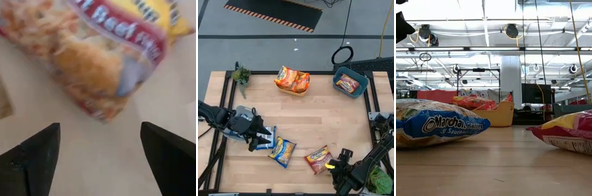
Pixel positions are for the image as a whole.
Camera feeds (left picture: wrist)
How much more forward travel do the fingers need to be level with the red-and-yellow packet at (87, 49)?
0.3 inches.
Is the robot's tool lined up with the red-and-yellow packet at (87, 49), allowing 0.8 inches of error?
[A] Yes
[B] No
B
